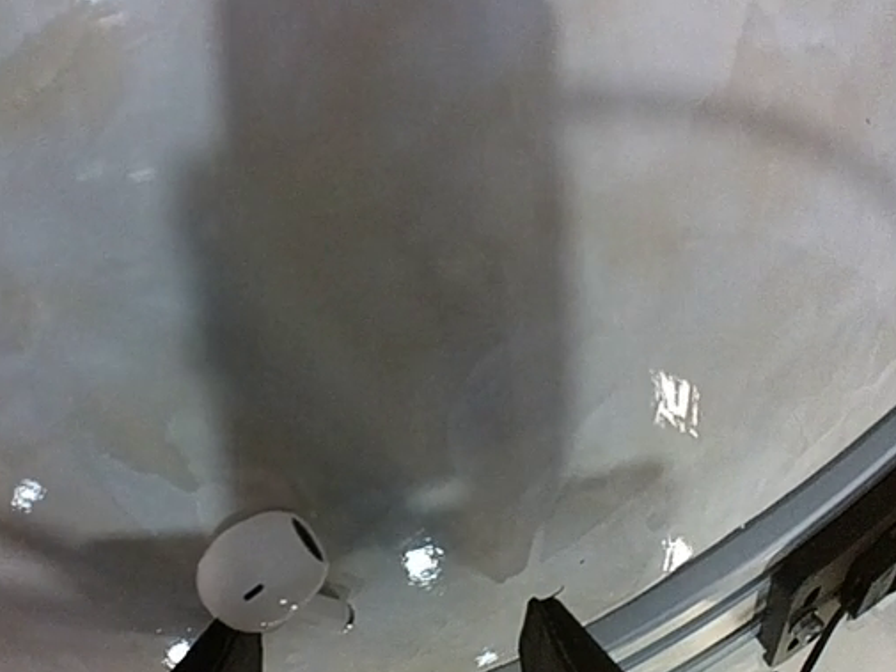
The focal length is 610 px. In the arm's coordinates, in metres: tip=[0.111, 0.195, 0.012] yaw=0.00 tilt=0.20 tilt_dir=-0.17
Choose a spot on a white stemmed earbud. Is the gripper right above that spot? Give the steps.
White stemmed earbud: pixel (261, 571)
Going straight down, the gripper lands at: (384, 606)
Error right in the image ≈ -0.018 m
Error up in the image ≈ 0.021 m
Image right, in the arm's axes = (cos(yaw), sin(yaw)) = (cos(0.00), sin(0.00)) = (1.000, 0.000)
Image up, in the arm's axes = (-sin(yaw), cos(yaw)) = (0.000, 1.000)
Move = error right * image right + error up * image up = -0.018 * (1.000, 0.000) + 0.021 * (0.000, 1.000) = (-0.018, 0.021) m
Goal = tip + move = (0.111, 0.195) + (-0.018, 0.021) = (0.093, 0.216) m
Length of the move = sqrt((-0.018)^2 + 0.021^2) = 0.028 m
Lined up (within 0.02 m)? 0.028 >= 0.02, so no
